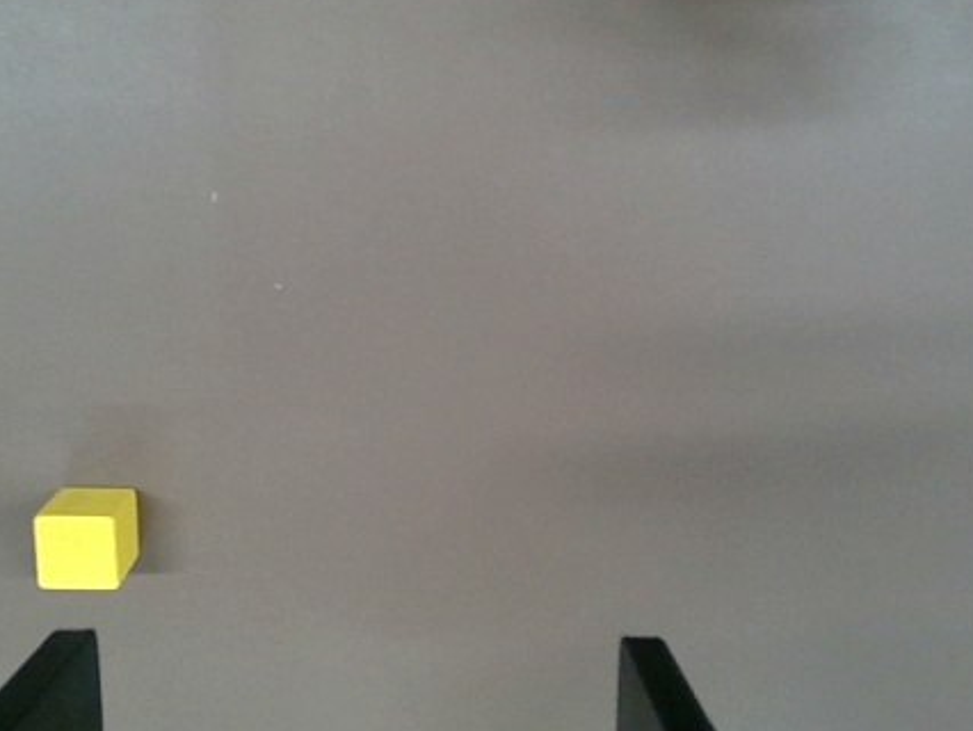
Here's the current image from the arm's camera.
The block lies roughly 17 inches from the fingertips.
